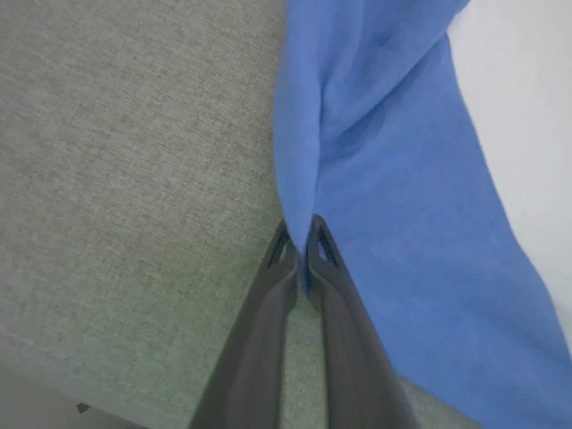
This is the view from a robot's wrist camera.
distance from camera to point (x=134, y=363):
11.4 cm
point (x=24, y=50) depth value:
11.6 cm
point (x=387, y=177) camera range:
13.0 cm
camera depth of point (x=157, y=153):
12.3 cm
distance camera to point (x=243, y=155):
12.9 cm
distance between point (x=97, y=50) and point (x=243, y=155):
7.6 cm
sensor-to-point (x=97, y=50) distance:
12.2 cm
